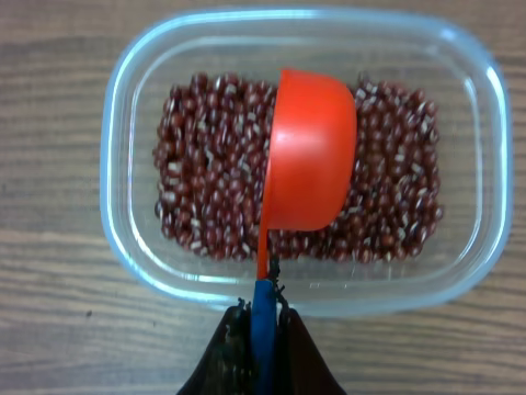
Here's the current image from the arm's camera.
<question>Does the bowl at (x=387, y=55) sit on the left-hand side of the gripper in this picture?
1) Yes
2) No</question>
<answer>2</answer>
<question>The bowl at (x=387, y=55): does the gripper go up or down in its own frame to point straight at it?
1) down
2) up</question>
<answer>2</answer>
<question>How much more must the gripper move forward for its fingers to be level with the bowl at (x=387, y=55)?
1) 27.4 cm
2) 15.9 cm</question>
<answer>2</answer>
